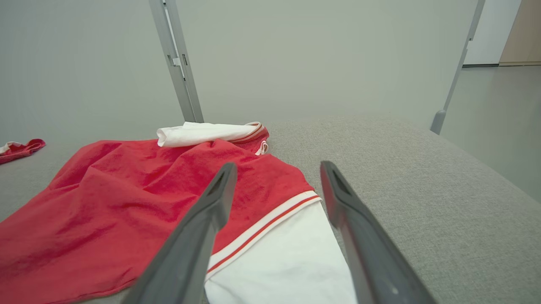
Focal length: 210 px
Depth reading at pixel (285, 270)?
19.0 cm
farther from camera: pixel (429, 188) or pixel (60, 125)?
Pixel (60, 125)
How much distance separates the camera from the garment seen at (127, 198)?
24.3 cm
Farther one, pixel (233, 266) or pixel (463, 212)?
Pixel (463, 212)
how far away is the garment seen at (127, 198) from pixel (415, 76)
93.2 cm
i need the depth for pixel (281, 164)
27.5 cm
If I'm looking through this camera, how far away is pixel (415, 76)?
74.8 cm
